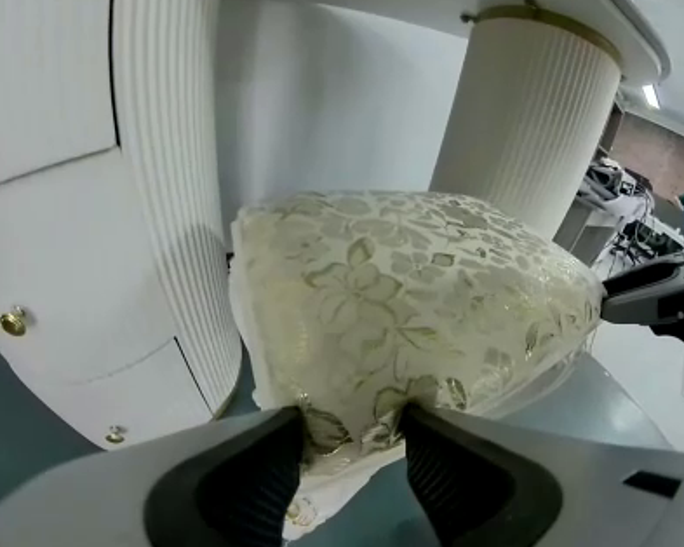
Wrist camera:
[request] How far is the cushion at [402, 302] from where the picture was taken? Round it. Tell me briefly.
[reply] The cushion at [402, 302] is at a depth of 11 cm.
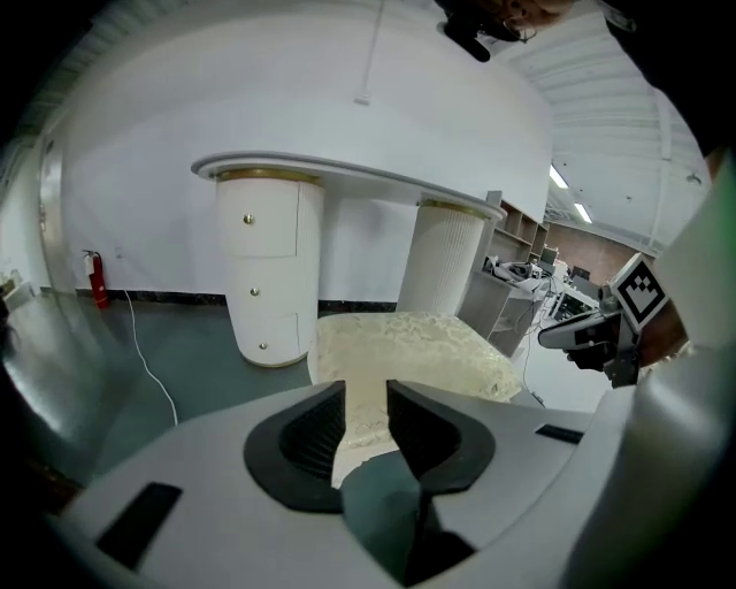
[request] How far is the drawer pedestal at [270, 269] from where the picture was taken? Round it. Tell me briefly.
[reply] The drawer pedestal at [270, 269] is at a depth of 48 cm.
